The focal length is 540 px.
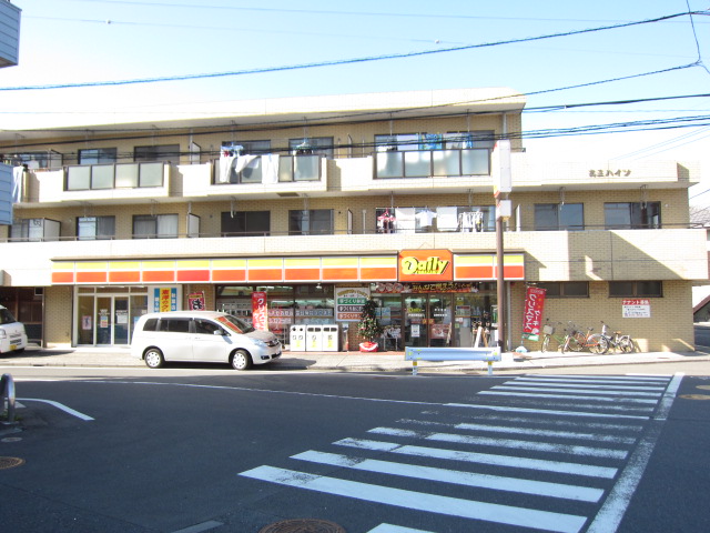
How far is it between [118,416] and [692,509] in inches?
338

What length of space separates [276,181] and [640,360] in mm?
14188

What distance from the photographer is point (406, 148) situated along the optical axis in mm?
21891

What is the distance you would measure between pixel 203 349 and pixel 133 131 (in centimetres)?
1199

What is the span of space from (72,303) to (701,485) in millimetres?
23335

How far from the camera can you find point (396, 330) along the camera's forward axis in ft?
67.4

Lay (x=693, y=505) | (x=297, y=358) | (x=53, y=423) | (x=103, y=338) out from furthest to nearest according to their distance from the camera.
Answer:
(x=103, y=338), (x=297, y=358), (x=53, y=423), (x=693, y=505)

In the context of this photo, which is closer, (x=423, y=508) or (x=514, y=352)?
(x=423, y=508)

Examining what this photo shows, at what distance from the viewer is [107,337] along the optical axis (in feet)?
74.7

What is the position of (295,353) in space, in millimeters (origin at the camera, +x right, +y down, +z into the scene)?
(-2211, 3245, 20172)

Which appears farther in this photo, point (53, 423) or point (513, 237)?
point (513, 237)

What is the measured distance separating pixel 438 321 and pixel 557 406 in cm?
1069

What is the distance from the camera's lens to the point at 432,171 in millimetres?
20391

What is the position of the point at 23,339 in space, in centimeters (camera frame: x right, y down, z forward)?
(-1290, 283, 2109)

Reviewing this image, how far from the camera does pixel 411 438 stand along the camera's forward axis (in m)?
7.64

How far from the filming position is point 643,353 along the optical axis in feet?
62.6

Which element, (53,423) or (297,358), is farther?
(297,358)

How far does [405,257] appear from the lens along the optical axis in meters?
19.4

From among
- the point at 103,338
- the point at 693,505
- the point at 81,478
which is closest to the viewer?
the point at 693,505

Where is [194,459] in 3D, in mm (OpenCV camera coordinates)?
(-2011, 2415, 6793)

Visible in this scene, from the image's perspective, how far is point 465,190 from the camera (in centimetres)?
2083

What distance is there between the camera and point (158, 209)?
23.3m

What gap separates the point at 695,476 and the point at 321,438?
14.9 feet
